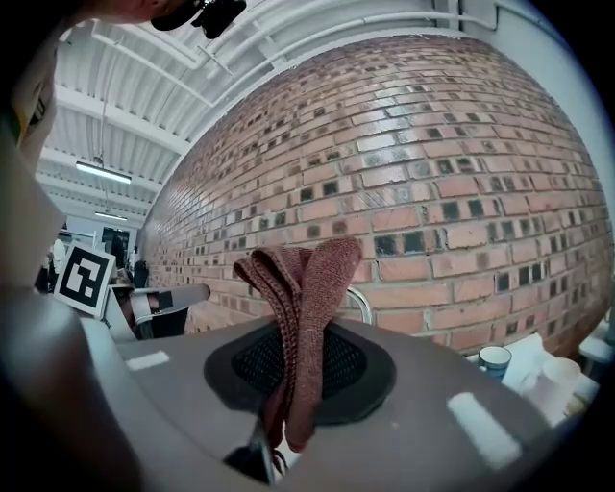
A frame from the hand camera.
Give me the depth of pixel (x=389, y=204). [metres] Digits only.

0.331

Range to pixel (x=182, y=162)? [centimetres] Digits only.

134.7

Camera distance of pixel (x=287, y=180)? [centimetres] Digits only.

48.6

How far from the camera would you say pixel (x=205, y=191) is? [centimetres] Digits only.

79.7

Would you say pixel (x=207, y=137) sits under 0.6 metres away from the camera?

nope

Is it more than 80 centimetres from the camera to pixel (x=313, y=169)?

nope

